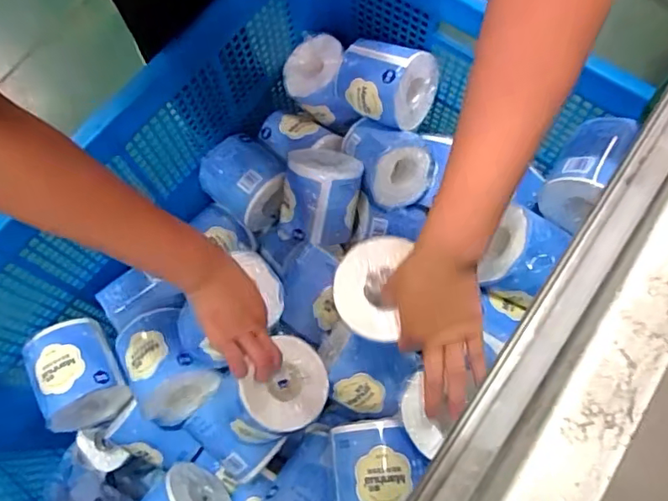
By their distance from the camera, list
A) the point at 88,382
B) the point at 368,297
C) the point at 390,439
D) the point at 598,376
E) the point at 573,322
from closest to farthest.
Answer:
the point at 598,376
the point at 573,322
the point at 368,297
the point at 390,439
the point at 88,382

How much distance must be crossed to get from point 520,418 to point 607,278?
8.1cm

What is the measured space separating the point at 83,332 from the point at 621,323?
2.094ft

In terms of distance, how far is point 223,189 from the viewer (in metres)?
0.76

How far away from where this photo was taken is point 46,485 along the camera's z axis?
660 millimetres

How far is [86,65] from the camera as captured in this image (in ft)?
4.48

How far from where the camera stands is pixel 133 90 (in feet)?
1.94

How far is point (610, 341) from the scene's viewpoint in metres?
0.24

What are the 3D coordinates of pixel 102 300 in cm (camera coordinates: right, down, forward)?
(-31.3, 6.8, 72.2)

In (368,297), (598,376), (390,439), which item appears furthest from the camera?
(390,439)

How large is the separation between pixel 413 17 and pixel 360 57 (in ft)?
0.28

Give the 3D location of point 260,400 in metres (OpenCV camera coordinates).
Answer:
(-0.078, 0.160, 0.567)

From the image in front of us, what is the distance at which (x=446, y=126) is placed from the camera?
33.44 inches

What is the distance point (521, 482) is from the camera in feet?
0.73

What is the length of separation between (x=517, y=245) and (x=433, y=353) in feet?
0.64

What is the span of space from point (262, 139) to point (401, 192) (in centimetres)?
23.2

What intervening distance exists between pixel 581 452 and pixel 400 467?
1.193 ft

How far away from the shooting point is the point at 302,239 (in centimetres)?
73.7

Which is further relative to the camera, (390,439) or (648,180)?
(390,439)

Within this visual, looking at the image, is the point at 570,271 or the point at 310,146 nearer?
the point at 570,271

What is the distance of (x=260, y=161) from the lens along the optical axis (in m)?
0.76

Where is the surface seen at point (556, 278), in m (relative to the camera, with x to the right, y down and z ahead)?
(0.123, 0.016, 0.295)

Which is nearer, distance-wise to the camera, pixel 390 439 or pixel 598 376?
pixel 598 376
